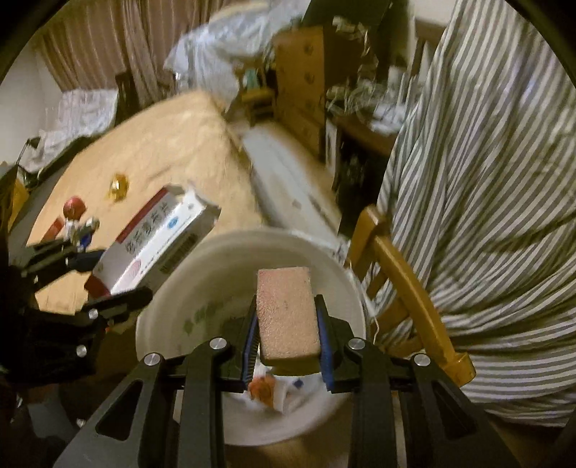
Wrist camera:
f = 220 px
- the sponge at x=288, y=313 to the white bin at x=216, y=274 straight line: 9.1 inches
- lens-to-white bin at x=216, y=274 distance: 12.1 inches
- lens-to-surface at x=343, y=108 distance: 30.5 inches
- farthest of the sponge at x=288, y=313 and the surface at x=452, y=171: the surface at x=452, y=171
- viewer distance to the surface at x=277, y=284: 4.5 inches
